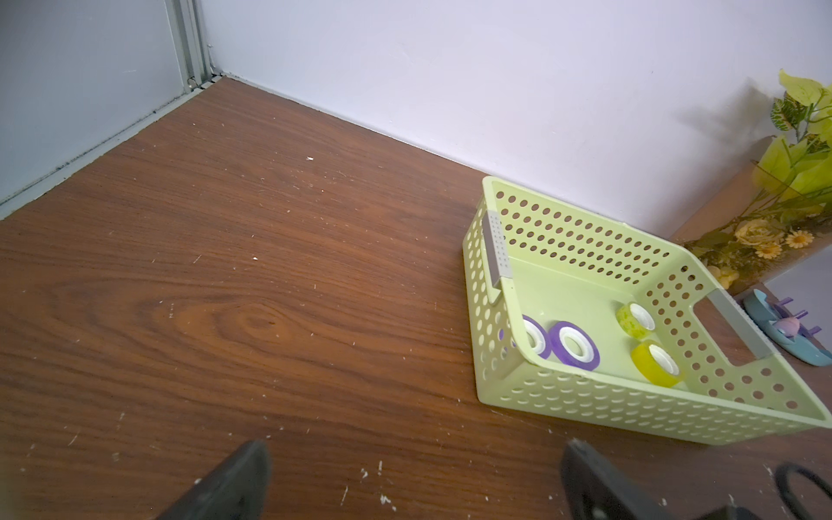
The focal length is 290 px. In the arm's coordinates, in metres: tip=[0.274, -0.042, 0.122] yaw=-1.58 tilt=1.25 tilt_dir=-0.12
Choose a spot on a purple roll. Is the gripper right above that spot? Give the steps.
Purple roll: pixel (564, 331)
Going straight down, the gripper lands at: (354, 504)
Error right in the picture ≈ 0.199 m
Error up in the picture ≈ 0.147 m
Picture right, in the arm's axes = (cos(yaw), sin(yaw)) = (cos(-1.58), sin(-1.58)) = (-0.009, -1.000)
Picture up, in the arm's axes = (-sin(yaw), cos(yaw)) = (1.000, -0.009)
Move = error right × picture right + error up × picture up = 0.199 × (-0.009, -1.000) + 0.147 × (1.000, -0.009) = (0.145, -0.200) m
Goal = tip + move = (0.274, -0.042) + (0.145, -0.200) = (0.419, -0.242) m
Distance to move = √(0.145² + (-0.200)²) = 0.247 m
Lined up (within 0.02 m)? 0.247 ≥ 0.02, so no
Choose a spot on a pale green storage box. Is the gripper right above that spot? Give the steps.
Pale green storage box: pixel (576, 264)
Going straight down, the gripper lands at: (354, 504)
Error right in the picture ≈ 0.254 m
Error up in the picture ≈ 0.250 m
Picture right, in the arm's axes = (cos(yaw), sin(yaw)) = (cos(-1.58), sin(-1.58)) = (-0.009, -1.000)
Picture up, in the arm's axes = (-sin(yaw), cos(yaw)) = (1.000, -0.009)
Move = error right × picture right + error up × picture up = 0.254 × (-0.009, -1.000) + 0.250 × (1.000, -0.009) = (0.248, -0.256) m
Goal = tip + move = (0.274, -0.042) + (0.248, -0.256) = (0.522, -0.298) m
Distance to move = √(0.248² + (-0.256)²) = 0.356 m
Lined up (within 0.02 m)? 0.356 ≥ 0.02, so no
